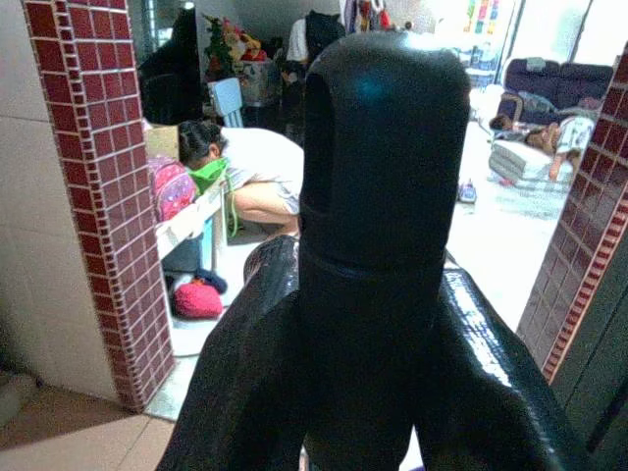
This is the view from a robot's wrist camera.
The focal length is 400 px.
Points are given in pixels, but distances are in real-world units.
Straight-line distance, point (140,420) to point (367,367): 1165 millimeters.
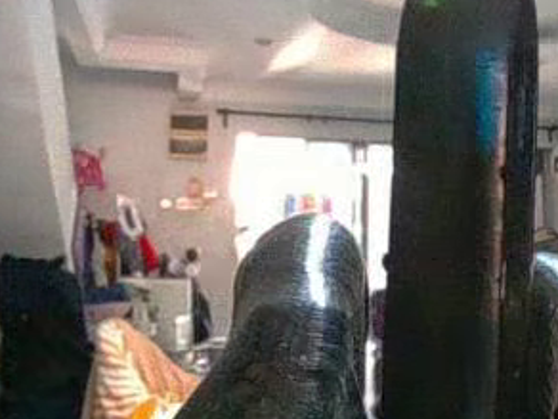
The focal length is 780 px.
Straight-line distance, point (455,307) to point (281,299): 17 millimeters.
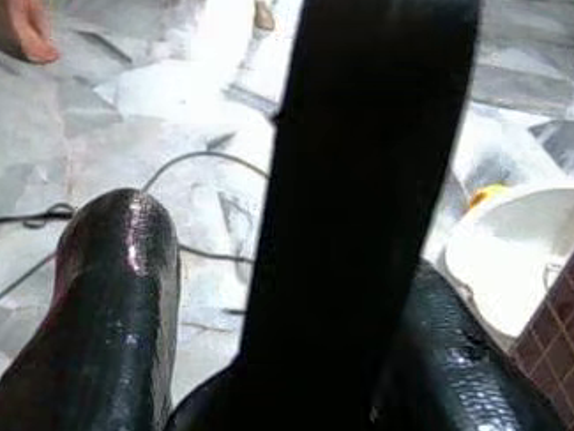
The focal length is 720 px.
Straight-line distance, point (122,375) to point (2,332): 1082 millimeters.
